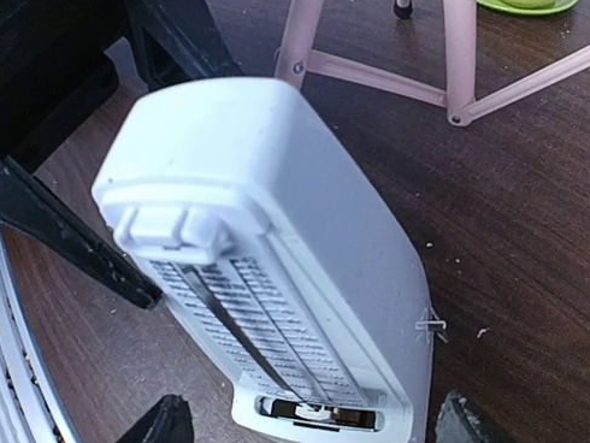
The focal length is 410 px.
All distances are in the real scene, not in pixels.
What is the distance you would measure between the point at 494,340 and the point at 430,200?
4.13 inches

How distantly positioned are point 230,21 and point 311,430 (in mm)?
481

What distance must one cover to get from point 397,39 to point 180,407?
383 mm

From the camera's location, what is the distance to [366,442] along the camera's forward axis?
149mm

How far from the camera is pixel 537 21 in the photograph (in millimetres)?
334

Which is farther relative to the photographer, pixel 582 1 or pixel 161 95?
pixel 582 1

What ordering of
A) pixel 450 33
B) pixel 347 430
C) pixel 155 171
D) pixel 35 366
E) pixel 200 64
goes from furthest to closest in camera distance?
1. pixel 35 366
2. pixel 450 33
3. pixel 347 430
4. pixel 200 64
5. pixel 155 171

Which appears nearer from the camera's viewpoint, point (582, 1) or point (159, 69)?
point (159, 69)

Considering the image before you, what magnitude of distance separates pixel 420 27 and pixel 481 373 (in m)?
0.331

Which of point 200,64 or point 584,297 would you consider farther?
point 584,297

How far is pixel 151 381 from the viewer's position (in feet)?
0.847

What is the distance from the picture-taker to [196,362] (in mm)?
257

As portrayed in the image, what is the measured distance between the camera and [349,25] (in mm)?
402

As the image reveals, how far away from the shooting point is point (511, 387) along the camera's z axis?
0.640ft

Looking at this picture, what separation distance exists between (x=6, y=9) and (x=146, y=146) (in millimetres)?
64

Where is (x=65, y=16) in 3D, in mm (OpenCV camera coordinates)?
(-67, -58, 94)

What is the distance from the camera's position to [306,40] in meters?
0.161

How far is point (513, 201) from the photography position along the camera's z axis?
251 millimetres

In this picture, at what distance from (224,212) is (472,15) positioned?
0.198 meters

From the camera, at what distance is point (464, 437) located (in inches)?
2.93

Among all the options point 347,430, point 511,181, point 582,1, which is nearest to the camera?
point 347,430

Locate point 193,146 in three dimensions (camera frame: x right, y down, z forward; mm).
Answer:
(-17, -12, 65)

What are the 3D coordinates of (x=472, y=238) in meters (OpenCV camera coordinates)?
(0.115, 0.012, 0.248)
